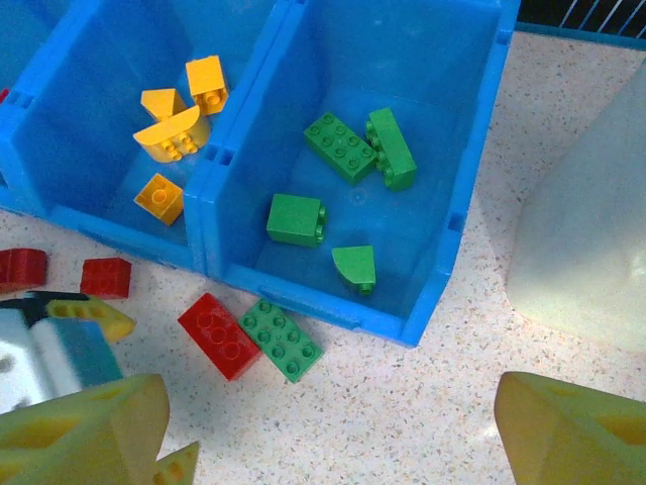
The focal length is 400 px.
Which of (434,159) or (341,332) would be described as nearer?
(341,332)

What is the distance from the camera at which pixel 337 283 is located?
32.4cm

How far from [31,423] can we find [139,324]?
28.1 cm

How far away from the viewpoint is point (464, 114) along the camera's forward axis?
11.58 inches

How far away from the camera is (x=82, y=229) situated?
0.301 metres

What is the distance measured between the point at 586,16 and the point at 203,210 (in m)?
0.421

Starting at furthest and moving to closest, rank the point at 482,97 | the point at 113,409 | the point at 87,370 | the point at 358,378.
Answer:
the point at 358,378, the point at 482,97, the point at 87,370, the point at 113,409

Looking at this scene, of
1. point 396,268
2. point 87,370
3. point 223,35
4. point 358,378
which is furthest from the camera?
point 223,35

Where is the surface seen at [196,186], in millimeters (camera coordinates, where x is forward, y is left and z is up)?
(238, 77, 36)

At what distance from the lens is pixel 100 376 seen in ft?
0.529

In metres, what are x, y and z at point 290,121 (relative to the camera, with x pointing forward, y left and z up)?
(0.313, 0.027, 0.099)

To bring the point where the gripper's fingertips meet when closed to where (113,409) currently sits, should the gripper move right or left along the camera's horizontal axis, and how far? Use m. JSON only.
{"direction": "left", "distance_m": 0.040}

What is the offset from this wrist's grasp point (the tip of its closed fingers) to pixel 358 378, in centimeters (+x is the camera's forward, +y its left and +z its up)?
(21.1, -2.5, -6.7)

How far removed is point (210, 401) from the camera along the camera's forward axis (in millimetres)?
306

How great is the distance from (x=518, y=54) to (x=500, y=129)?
0.091m

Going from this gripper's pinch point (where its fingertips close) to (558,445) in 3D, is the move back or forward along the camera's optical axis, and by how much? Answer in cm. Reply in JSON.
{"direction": "back", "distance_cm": 2.4}

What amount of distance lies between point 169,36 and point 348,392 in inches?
14.01

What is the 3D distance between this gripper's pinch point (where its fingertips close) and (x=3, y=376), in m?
0.139

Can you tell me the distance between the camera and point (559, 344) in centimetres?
30.1

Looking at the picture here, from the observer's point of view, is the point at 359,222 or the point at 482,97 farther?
the point at 359,222

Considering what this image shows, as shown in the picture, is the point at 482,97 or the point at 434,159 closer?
the point at 482,97

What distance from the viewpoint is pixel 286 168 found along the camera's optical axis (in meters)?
0.337

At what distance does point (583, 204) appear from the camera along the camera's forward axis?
21.3 cm

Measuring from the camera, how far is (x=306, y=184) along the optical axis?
354 mm

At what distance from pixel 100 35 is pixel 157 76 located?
0.071 metres

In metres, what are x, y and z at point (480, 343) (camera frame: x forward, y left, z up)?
(0.305, -0.121, -0.075)

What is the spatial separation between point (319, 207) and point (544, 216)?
6.32 inches
